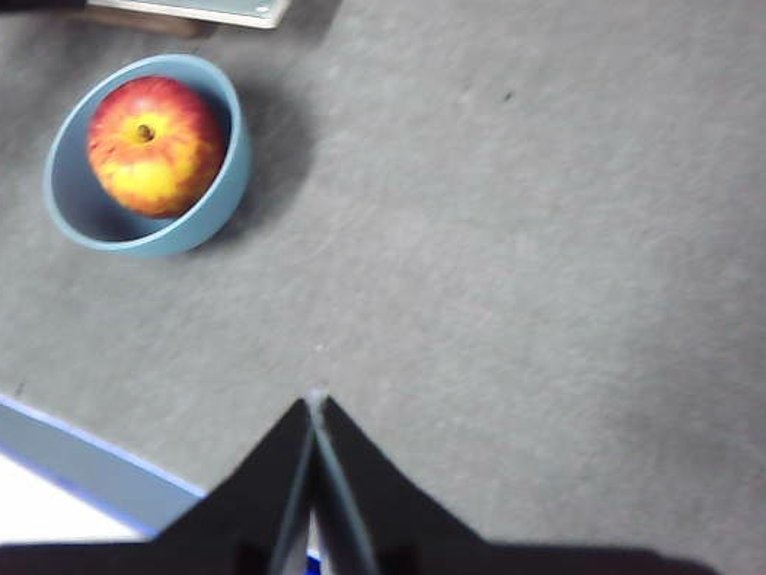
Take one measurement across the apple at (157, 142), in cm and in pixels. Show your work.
True span ≈ 7.2 cm
Endpoints: (108, 192), (201, 98)
Span in the image = √((201 - 108)² + (192 - 98)²) = 132 px
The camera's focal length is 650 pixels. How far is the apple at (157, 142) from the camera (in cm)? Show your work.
Depth = focal length · true span / span in the image = 650 · 7.2 / 132 = 35.5 cm
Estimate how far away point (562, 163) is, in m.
0.34
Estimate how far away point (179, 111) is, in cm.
35.3
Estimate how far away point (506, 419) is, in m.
0.30
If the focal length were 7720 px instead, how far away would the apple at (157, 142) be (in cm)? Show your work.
Depth = focal length · true span / span in the image = 7720 · 7.2 / 132 = 421.1 cm
